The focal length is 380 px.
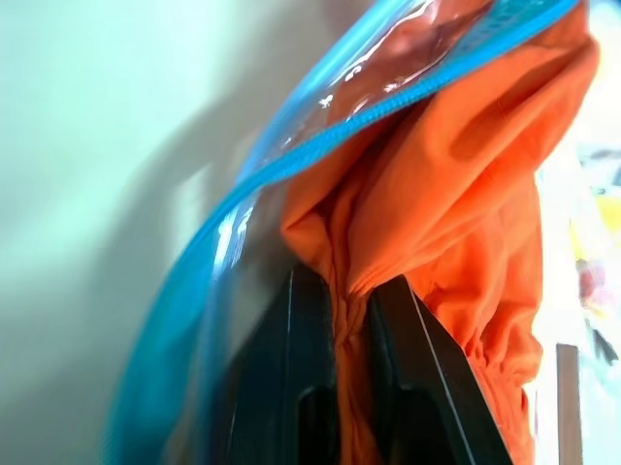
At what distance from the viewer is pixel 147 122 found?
0.077 meters

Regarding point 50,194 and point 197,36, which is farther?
point 197,36

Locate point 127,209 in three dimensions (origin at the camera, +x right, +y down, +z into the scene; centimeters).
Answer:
(-3.4, -0.4, 7.3)

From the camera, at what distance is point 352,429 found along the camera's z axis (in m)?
0.068

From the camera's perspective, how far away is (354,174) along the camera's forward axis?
0.263 ft

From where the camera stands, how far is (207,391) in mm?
70

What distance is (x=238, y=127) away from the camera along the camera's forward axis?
0.293ft

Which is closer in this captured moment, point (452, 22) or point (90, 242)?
point (90, 242)

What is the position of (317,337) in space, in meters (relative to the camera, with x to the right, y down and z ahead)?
(0.002, 0.018, 0.064)

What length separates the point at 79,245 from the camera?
67 millimetres

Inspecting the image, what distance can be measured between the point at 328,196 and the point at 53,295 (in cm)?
5.3

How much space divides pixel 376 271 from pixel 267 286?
2.5 centimetres

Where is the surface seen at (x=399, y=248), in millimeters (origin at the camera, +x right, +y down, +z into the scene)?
(18, 3, 72)

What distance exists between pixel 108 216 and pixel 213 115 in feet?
0.106

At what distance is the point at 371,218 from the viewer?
0.239ft

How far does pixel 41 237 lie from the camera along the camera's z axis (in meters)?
0.064

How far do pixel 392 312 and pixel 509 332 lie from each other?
3.82 inches

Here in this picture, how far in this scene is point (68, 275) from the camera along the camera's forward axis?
0.065 m

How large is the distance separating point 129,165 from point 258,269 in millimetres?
33

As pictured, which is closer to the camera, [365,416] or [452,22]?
[365,416]
